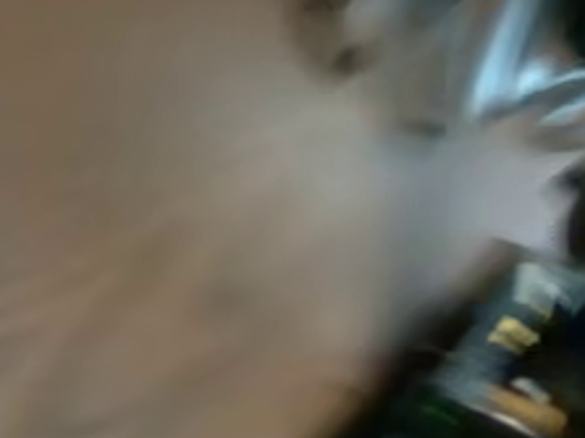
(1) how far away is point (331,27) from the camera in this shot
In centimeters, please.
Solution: about 37.9 cm
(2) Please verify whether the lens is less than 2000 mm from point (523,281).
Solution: yes
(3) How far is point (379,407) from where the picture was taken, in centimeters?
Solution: about 55.3 cm
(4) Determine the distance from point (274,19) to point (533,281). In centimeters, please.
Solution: about 42.2 cm
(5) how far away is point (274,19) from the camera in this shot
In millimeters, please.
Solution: about 340 mm
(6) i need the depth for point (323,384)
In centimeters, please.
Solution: about 48.5 cm
